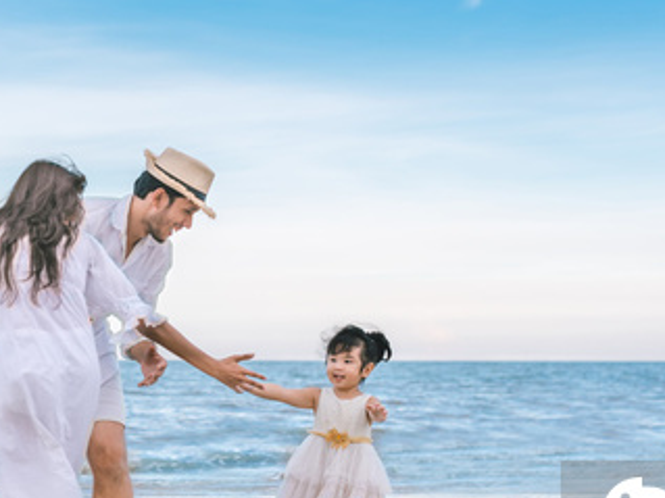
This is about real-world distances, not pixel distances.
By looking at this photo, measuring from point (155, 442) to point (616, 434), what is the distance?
919cm

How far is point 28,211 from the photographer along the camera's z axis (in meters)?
4.65

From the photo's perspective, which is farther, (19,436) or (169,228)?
(169,228)

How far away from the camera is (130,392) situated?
34447mm

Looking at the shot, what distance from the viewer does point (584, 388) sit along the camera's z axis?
47.5 metres

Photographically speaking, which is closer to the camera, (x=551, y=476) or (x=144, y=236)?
(x=144, y=236)

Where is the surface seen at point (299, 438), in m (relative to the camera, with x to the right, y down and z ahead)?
(-0.53, 2.96, 20.08)

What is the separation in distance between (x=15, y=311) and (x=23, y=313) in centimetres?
3

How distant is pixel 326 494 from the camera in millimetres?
5656

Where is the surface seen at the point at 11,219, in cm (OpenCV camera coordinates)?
(-119, -11, 465)

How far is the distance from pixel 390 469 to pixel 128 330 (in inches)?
436

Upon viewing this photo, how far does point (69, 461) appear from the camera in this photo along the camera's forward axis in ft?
15.4

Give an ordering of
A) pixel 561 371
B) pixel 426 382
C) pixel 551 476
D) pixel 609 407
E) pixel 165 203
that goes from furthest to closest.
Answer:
pixel 561 371, pixel 426 382, pixel 609 407, pixel 551 476, pixel 165 203

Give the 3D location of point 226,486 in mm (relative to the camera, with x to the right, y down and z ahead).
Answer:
(-1155, 2571, 13862)

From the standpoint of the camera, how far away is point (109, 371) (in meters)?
5.47

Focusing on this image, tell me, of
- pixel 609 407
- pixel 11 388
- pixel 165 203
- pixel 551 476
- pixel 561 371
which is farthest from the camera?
pixel 561 371

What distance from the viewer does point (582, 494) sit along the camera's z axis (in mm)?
12634

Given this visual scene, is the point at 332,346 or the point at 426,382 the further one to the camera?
the point at 426,382

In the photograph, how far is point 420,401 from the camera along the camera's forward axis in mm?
34032

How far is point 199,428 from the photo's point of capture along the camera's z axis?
2152 cm

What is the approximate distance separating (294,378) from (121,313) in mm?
55425

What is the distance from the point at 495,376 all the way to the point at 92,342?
191ft

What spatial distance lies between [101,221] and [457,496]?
7.82m
